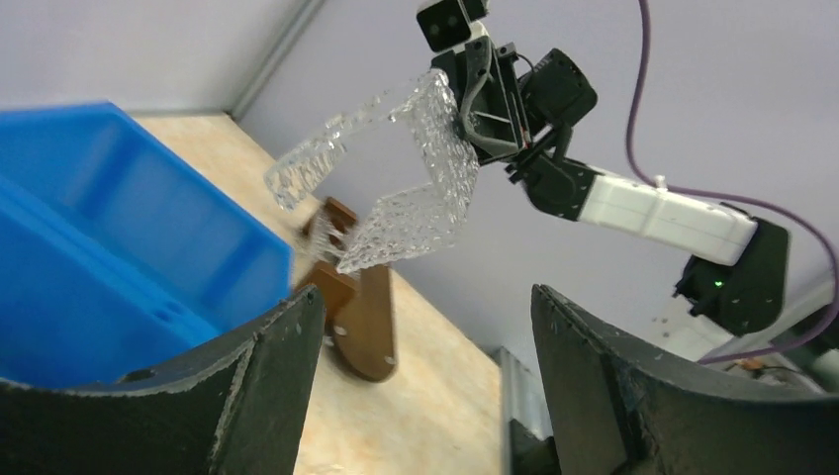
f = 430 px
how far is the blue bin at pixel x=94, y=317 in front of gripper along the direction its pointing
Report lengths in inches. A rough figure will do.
Around 2 inches.

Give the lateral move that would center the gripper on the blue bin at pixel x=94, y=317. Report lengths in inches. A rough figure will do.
Left: 8 inches.

